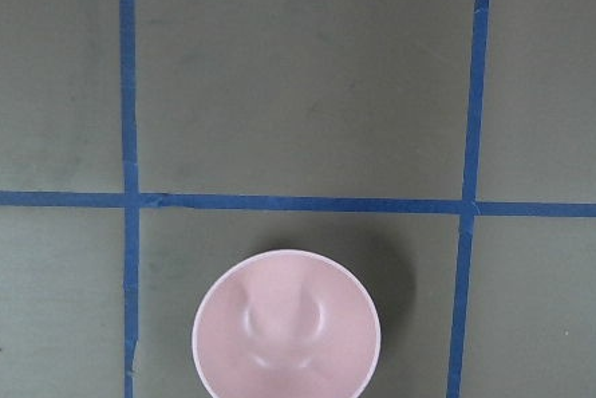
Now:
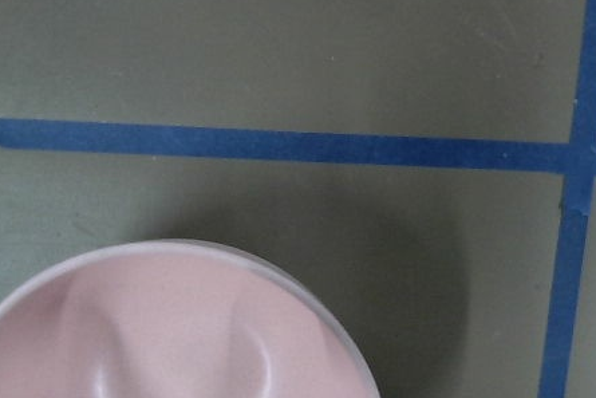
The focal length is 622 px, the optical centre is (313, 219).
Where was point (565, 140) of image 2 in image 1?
[460, 198]
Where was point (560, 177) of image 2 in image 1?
[458, 216]
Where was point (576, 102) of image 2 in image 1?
[464, 181]
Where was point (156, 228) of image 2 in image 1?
[267, 246]
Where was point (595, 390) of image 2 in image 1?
[480, 320]
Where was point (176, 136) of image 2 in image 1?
[276, 201]
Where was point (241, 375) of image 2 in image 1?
[307, 316]
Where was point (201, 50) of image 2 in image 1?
[288, 161]
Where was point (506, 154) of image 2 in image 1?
[432, 206]
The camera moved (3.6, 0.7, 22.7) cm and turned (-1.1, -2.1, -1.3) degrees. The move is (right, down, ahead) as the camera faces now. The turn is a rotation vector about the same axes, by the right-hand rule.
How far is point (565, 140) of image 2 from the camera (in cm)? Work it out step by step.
Match in image 1: (460, 198)
Lens distortion: small
Without the rotation = (460, 198) rotated by (1.1, 2.1, 1.3) degrees = (485, 189)
Disparity in x = 485 - 565 = -80 px
Pixels from centre = 485 - 313 = 172 px
Depth = (focal length * move right - pixels from centre * move ahead) / disparity = (622 * 3.6 - 172 * 22.7) / (-80) = (2239.2 - 3904.4) / (-80) = -1665.2 / (-80) = 20.8 cm
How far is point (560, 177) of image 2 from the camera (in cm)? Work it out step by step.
Match in image 1: (458, 216)
Lens distortion: small
Without the rotation = (458, 216) rotated by (1.1, 2.1, 1.3) degrees = (482, 208)
Disparity in x = 482 - 560 = -78 px
Pixels from centre = 482 - 313 = 169 px
Depth = (focal length * move right - pixels from centre * move ahead) / disparity = (622 * 3.6 - 169 * 22.7) / (-78) = (2239.2 - 3836.3) / (-78) = -1597.1 / (-78) = 20.5 cm
